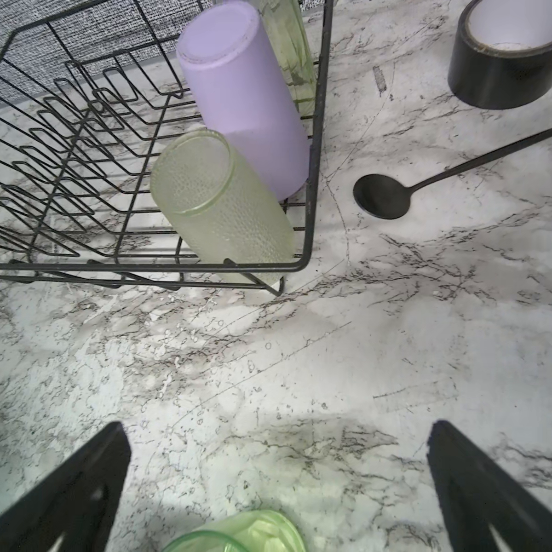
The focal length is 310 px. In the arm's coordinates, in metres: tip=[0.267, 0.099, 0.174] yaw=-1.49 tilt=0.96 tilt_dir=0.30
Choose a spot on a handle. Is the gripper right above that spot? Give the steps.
Handle: pixel (492, 156)
Going straight down, the gripper lands at: (342, 438)
Error right in the image ≈ 0.150 m
Error up in the image ≈ 0.207 m
Image right, in the arm's axes = (cos(yaw), sin(yaw)) = (cos(-1.49), sin(-1.49)) = (0.081, -0.997)
Image up, in the arm's axes = (-sin(yaw), cos(yaw)) = (0.997, 0.081)
Move = error right × image right + error up × image up = 0.150 × (0.081, -0.997) + 0.207 × (0.997, 0.081) = (0.219, -0.133) m
Goal = tip + move = (0.267, 0.099) + (0.219, -0.133) = (0.486, -0.034) m
Distance to move = √(0.219² + (-0.133)²) = 0.256 m
Lined up (within 0.02 m)? 0.256 ≥ 0.02, so no
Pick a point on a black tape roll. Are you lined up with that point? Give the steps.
Black tape roll: pixel (502, 77)
Going straight down, the gripper lands at: (342, 438)
Error right in the image ≈ 0.165 m
Error up in the image ≈ 0.262 m
Image right, in the arm's axes = (cos(yaw), sin(yaw)) = (cos(-1.49), sin(-1.49)) = (0.081, -0.997)
Image up, in the arm's axes = (-sin(yaw), cos(yaw)) = (0.997, 0.081)
Move = error right × image right + error up × image up = 0.165 × (0.081, -0.997) + 0.262 × (0.997, 0.081) = (0.275, -0.143) m
Goal = tip + move = (0.267, 0.099) + (0.275, -0.143) = (0.542, -0.044) m
Distance to move = √(0.275² + (-0.143)²) = 0.310 m
Lined up (within 0.02 m)? 0.310 ≥ 0.02, so no
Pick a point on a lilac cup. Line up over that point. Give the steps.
Lilac cup: pixel (229, 64)
Going straight down, the gripper lands at: (342, 438)
Error right in the image ≈ -0.034 m
Error up in the image ≈ 0.195 m
Image right, in the arm's axes = (cos(yaw), sin(yaw)) = (cos(-1.49), sin(-1.49)) = (0.081, -0.997)
Image up, in the arm's axes = (-sin(yaw), cos(yaw)) = (0.997, 0.081)
Move = error right × image right + error up × image up = -0.034 × (0.081, -0.997) + 0.195 × (0.997, 0.081) = (0.192, 0.050) m
Goal = tip + move = (0.267, 0.099) + (0.192, 0.050) = (0.459, 0.149) m
Distance to move = √(0.192² + 0.050²) = 0.198 m
Already lined up (within 0.02 m)? 0.198 ≥ 0.02, so no
